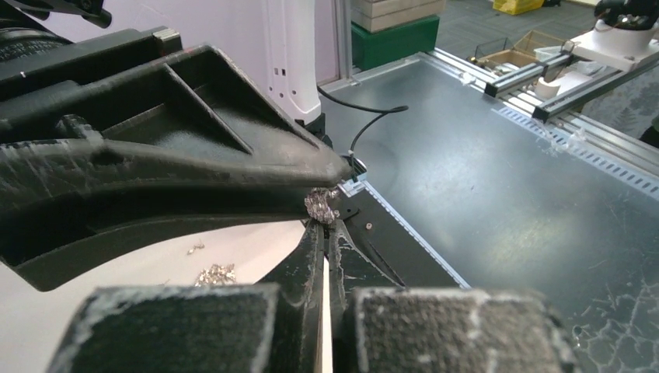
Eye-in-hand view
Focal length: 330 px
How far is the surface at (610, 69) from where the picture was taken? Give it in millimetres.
Somewhere near 737 millimetres.
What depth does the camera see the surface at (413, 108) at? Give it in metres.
About 0.718 metres.
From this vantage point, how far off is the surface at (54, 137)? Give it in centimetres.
Looks like 10.8 centimetres.
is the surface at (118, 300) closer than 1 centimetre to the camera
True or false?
False
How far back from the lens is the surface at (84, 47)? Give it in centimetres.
Roughly 12.4 centimetres.
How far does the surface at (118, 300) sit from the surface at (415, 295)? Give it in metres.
They're about 0.030 metres apart.
